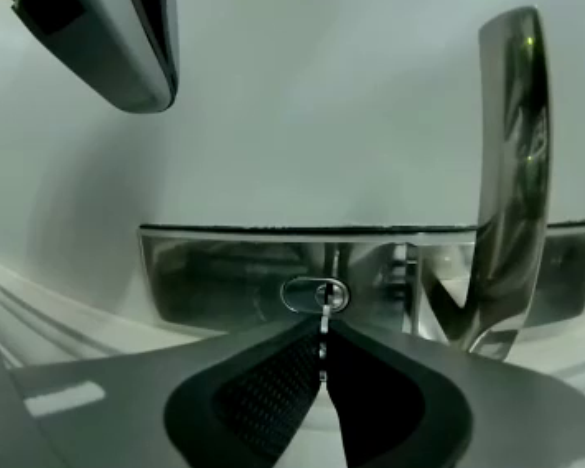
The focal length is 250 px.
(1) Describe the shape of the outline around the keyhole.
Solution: A rounded oval
(2) What distance separates the oval keyhole at pixel (315, 295) from the camera, in cm? Number only.
Solution: 13.7
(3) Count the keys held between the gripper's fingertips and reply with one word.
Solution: One
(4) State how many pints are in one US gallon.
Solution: Eight pints
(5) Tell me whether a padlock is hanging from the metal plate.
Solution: No, there is no padlock hanging from it.
